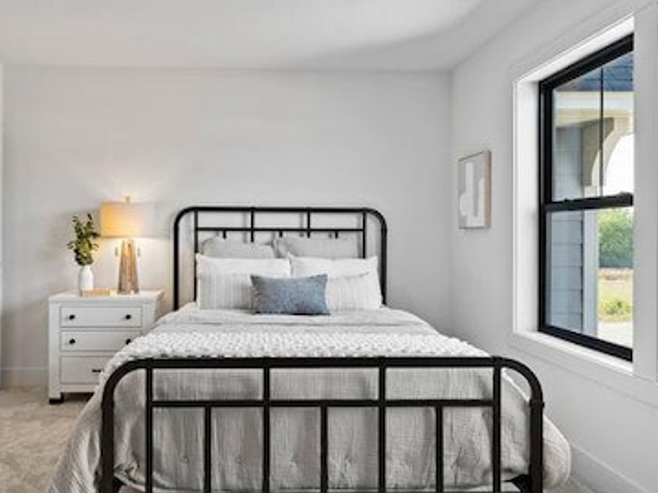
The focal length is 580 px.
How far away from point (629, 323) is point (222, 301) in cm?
221

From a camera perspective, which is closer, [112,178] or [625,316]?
[625,316]

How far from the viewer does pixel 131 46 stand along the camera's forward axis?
381 centimetres

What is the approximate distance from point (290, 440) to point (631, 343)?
1.68 meters

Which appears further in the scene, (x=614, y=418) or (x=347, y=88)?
(x=347, y=88)

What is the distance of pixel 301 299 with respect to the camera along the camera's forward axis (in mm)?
3502

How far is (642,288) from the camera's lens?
249 centimetres

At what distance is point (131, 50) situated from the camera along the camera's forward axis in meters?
3.89

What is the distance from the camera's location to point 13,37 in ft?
11.7

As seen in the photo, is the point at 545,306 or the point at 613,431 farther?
the point at 545,306

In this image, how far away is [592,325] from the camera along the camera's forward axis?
3161mm

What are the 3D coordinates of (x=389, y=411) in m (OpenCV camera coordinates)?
(0.21, 0.61, 2.19)

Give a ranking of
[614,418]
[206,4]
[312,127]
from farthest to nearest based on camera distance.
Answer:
[312,127] > [206,4] > [614,418]

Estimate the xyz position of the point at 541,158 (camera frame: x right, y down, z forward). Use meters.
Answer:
(1.22, -0.51, 3.58)

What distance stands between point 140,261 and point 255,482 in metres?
2.63

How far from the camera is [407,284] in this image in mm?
4631

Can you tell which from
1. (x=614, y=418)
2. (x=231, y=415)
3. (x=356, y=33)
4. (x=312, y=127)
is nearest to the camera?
(x=231, y=415)

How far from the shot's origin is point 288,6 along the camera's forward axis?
3.25 meters

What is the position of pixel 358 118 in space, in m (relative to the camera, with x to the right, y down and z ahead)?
(0.21, -1.00, 4.59)

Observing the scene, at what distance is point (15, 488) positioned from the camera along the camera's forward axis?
2.46 meters

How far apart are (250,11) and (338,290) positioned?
1.77 m

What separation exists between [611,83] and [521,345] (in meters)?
1.47

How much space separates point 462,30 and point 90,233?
9.37 feet
